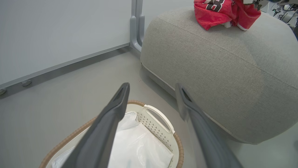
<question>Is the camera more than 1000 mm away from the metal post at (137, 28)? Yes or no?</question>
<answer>No.</answer>
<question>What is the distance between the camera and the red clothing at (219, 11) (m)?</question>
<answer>Approx. 0.325 m.</answer>
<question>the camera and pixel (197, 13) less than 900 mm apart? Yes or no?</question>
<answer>Yes.</answer>
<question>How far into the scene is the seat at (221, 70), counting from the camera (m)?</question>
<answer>Approx. 0.332 m.</answer>
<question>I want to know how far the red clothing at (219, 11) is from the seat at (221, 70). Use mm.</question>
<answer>Approx. 175 mm.</answer>
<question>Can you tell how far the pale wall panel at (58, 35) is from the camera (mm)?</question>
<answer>Approx. 465 mm.</answer>
